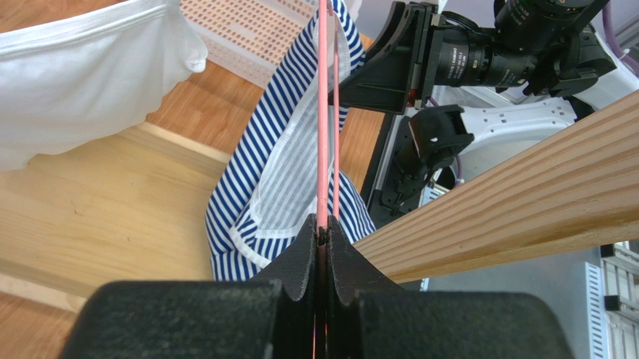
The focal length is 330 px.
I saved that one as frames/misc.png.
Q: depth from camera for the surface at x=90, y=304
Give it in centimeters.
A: 3.3 centimetres
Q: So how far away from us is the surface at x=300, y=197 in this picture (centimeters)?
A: 38.6 centimetres
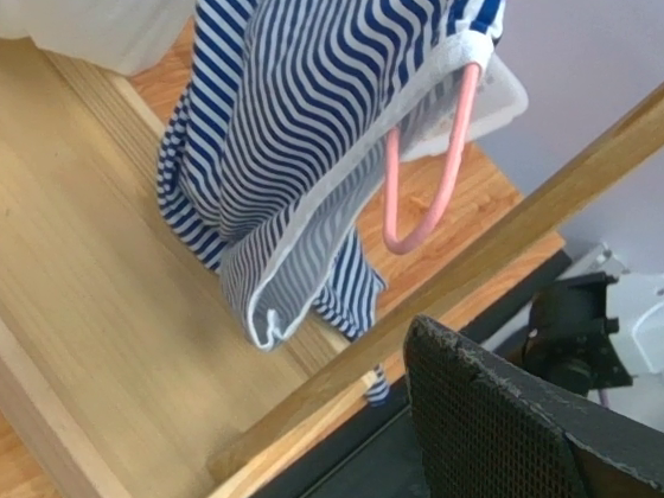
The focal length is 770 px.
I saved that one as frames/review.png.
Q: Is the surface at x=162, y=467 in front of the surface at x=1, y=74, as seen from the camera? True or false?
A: True
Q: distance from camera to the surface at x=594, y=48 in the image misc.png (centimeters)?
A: 31.6 centimetres
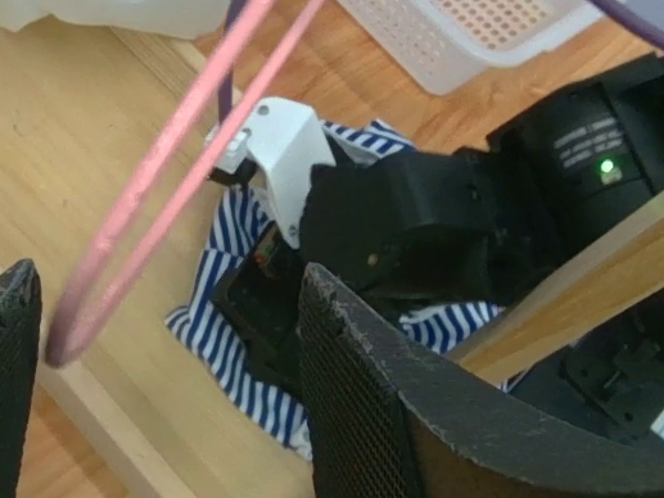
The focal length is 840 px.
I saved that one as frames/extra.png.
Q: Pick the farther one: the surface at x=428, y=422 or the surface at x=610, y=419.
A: The surface at x=610, y=419
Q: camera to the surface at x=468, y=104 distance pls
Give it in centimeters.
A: 74.9 centimetres
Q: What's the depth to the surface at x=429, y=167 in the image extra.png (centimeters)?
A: 36.8 centimetres
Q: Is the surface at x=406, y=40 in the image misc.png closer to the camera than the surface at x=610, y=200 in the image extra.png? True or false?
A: True
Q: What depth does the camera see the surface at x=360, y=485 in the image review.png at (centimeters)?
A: 60.9 centimetres
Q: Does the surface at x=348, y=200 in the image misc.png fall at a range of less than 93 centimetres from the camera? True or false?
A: True
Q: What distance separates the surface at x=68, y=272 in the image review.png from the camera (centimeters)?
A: 56.9 centimetres
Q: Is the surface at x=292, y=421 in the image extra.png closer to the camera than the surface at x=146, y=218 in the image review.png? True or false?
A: True
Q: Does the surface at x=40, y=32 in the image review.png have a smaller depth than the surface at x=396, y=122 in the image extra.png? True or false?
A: True
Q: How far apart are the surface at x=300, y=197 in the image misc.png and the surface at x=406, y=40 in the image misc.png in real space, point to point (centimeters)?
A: 20.2 centimetres
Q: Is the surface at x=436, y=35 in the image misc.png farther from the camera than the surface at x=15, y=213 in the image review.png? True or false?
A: False
